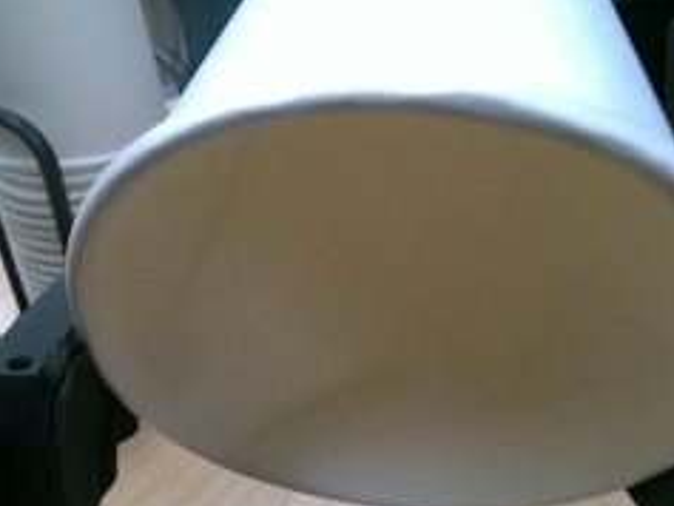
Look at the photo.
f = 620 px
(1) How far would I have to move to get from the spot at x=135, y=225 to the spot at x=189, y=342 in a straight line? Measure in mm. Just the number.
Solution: 17
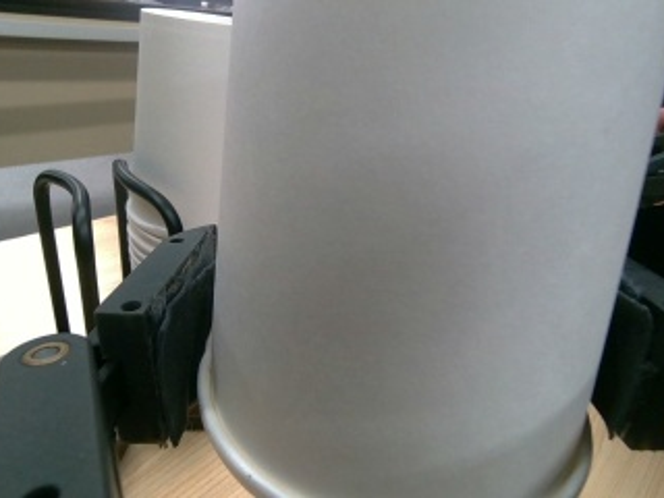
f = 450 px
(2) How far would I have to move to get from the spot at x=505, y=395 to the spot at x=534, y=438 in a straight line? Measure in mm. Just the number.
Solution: 11
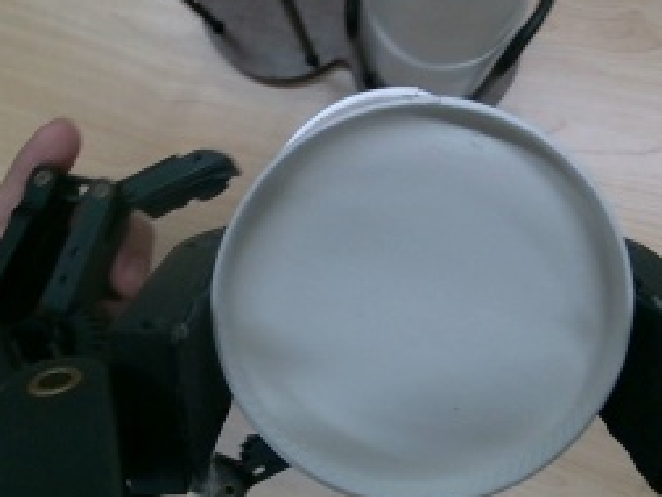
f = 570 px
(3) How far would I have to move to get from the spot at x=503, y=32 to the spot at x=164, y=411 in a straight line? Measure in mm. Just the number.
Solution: 219
